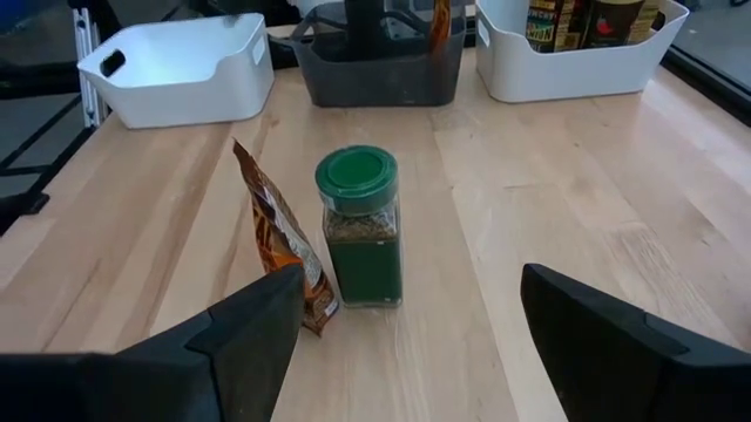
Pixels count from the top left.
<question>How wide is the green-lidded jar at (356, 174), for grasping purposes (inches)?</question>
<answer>About 1.7 in.</answer>
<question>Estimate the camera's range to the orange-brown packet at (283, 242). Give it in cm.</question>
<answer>About 19.0 cm.</answer>
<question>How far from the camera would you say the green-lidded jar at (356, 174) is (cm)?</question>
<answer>About 20.2 cm.</answer>
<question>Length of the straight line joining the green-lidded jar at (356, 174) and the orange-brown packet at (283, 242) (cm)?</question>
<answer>About 5.2 cm.</answer>
